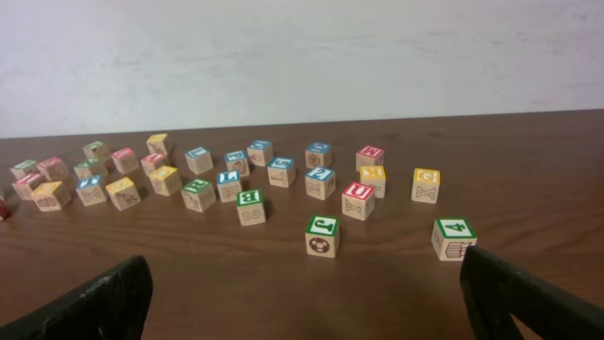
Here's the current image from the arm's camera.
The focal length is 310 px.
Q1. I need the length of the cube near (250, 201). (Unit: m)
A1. 0.041 m

